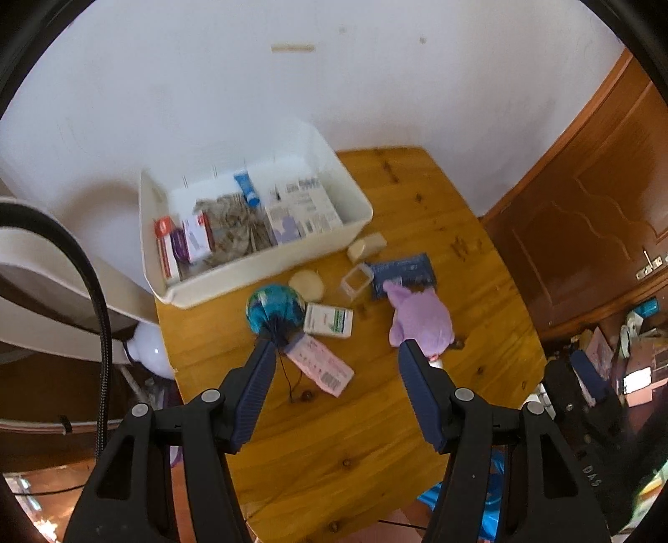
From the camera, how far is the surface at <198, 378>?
10.9 inches
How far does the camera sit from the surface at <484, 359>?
14.8 inches
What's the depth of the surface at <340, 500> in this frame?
9.8 inches
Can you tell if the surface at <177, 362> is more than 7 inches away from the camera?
yes
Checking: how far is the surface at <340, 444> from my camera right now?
11.2 inches
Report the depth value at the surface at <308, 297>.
13.2 inches
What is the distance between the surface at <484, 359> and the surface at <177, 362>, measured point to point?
18.9 inches
